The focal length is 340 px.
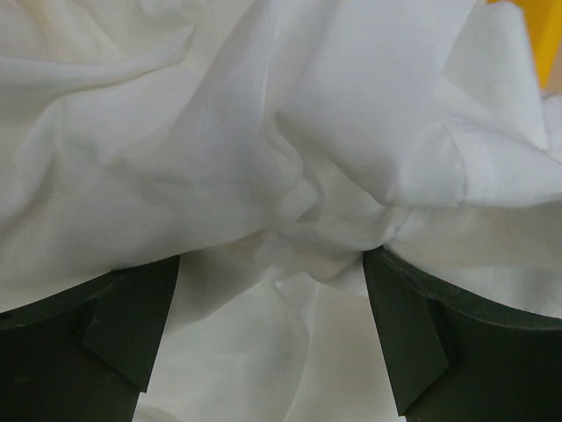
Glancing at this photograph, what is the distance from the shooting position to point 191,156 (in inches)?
3.58

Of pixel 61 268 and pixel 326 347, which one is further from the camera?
pixel 326 347

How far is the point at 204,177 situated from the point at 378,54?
0.177 feet

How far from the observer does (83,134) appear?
9.8 cm

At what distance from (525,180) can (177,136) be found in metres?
0.093

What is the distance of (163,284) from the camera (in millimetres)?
133

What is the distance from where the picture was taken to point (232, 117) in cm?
8.8

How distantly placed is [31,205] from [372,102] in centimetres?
10.2

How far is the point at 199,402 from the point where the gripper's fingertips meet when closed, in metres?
0.098

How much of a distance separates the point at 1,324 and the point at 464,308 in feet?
0.328

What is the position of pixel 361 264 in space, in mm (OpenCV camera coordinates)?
(32, 20, 142)

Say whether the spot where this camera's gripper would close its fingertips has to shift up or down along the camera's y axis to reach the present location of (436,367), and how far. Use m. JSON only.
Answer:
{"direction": "down", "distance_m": 0.020}

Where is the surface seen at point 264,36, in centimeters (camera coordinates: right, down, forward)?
(-0.5, -4.4, 8.4)

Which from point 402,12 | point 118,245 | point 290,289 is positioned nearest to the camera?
point 402,12

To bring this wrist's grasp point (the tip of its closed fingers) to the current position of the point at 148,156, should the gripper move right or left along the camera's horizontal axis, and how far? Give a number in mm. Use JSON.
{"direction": "left", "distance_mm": 31}

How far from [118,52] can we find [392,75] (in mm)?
82

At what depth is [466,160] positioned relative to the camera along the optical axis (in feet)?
0.282

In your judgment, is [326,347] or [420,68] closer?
[420,68]

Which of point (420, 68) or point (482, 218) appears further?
point (482, 218)

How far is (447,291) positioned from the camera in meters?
0.092

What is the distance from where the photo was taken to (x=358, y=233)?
113 mm

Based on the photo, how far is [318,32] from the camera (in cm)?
8.2

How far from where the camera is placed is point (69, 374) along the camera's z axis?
0.076m

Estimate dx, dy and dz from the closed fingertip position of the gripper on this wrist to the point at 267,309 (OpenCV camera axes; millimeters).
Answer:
(-2, 32, 27)

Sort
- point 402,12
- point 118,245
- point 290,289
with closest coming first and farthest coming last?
point 402,12 < point 118,245 < point 290,289

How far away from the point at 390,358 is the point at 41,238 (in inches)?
4.67

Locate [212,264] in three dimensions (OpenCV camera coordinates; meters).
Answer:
(-0.028, 0.019, 0.137)
